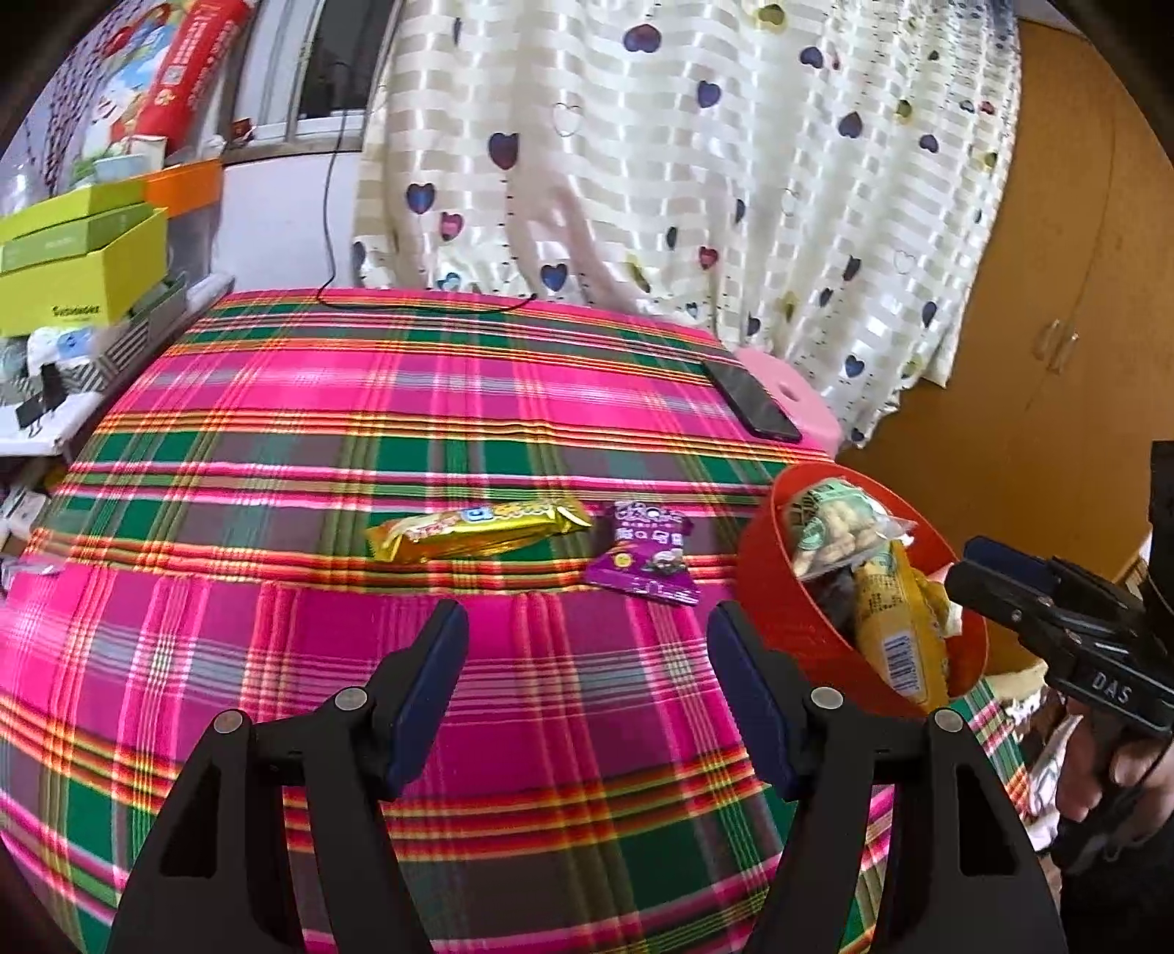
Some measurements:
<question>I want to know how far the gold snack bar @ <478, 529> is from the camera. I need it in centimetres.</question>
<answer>It's roughly 24.1 cm from the lens.</answer>
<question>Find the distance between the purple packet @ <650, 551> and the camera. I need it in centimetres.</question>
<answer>Approximately 24.5 cm.</answer>
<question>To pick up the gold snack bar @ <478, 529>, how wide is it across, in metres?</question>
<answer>Roughly 0.029 m.</answer>
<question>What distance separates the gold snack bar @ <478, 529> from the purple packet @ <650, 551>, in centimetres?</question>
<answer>~9.5 cm</answer>
